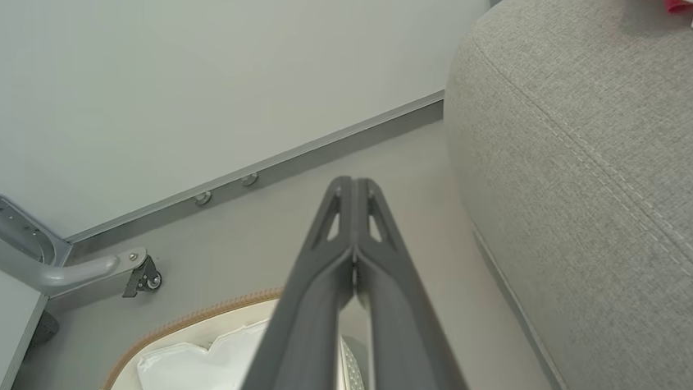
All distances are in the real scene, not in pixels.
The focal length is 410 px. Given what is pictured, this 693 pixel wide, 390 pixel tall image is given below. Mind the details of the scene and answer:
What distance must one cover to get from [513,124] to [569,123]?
0.146ft

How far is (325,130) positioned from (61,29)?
0.435 m

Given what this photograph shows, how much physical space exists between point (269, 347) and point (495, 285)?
1.715 feet

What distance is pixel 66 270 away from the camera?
719mm

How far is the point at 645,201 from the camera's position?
199 millimetres

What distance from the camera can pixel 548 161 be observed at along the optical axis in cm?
25.4

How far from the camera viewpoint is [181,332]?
493 millimetres

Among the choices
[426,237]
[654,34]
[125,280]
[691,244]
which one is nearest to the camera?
[691,244]

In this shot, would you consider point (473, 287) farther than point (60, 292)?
No

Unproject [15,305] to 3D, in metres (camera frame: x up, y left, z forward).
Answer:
(-0.186, 0.557, 0.671)

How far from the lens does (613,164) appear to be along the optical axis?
21.6 cm

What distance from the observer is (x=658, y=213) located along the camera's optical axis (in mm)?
193

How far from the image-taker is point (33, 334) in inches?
29.62

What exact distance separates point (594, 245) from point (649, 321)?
0.043 m

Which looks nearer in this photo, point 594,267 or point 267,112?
point 594,267

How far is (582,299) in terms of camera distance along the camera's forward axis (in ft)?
0.771

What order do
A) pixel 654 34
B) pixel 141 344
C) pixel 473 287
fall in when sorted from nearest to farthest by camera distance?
pixel 654 34, pixel 141 344, pixel 473 287

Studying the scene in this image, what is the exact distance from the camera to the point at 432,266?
584mm

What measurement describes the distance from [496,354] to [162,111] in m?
0.604

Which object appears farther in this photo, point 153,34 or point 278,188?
point 278,188

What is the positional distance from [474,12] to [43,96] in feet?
2.278

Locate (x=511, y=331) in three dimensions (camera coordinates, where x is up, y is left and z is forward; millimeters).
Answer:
(-161, -196, 495)

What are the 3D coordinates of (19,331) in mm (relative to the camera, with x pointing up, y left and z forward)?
(-228, 544, 666)
